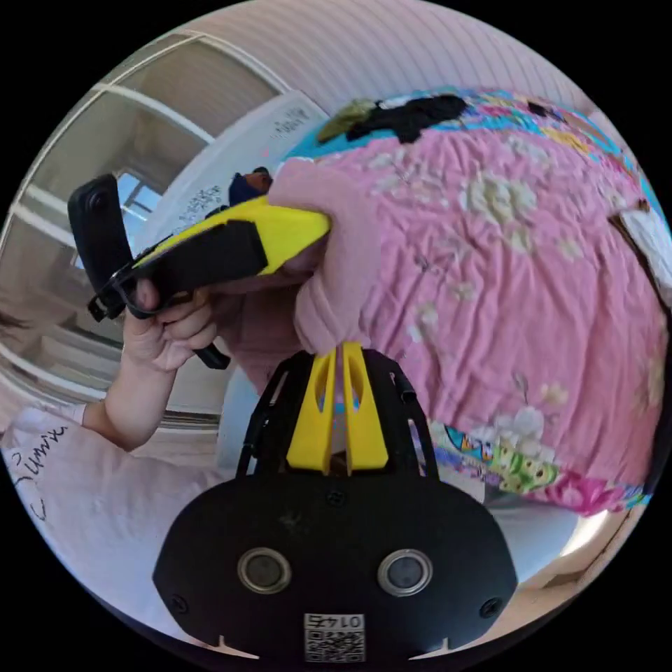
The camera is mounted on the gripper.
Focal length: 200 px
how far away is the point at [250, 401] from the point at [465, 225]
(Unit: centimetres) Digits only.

58.1

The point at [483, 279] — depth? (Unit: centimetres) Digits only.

24.0

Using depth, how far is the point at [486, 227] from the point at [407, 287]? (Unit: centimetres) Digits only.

19.0

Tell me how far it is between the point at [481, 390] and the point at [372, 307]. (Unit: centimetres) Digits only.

21.2

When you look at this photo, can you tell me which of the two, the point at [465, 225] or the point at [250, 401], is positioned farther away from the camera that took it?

point at [250, 401]

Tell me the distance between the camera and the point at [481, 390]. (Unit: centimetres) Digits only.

21.6

